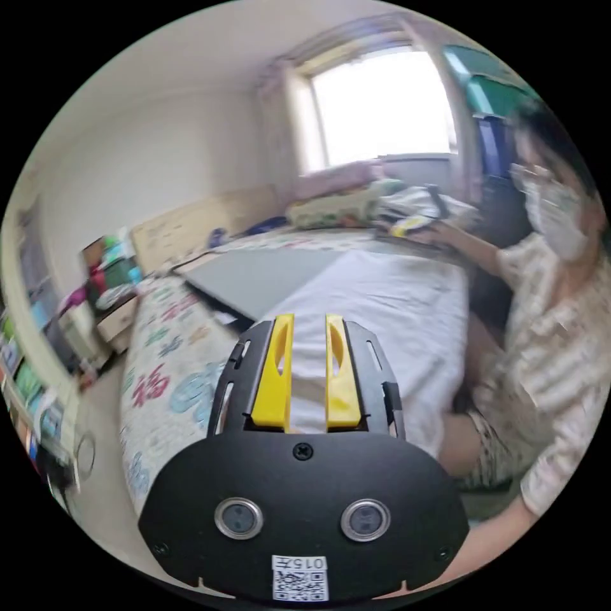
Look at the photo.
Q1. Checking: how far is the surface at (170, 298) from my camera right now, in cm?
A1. That's 90.4cm.

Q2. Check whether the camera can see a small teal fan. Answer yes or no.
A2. no

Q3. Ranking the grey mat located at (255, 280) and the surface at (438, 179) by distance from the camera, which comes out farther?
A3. My answer is the surface at (438, 179).

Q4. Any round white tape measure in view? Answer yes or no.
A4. no

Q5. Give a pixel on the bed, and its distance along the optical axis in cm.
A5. (165, 375), 37.4cm

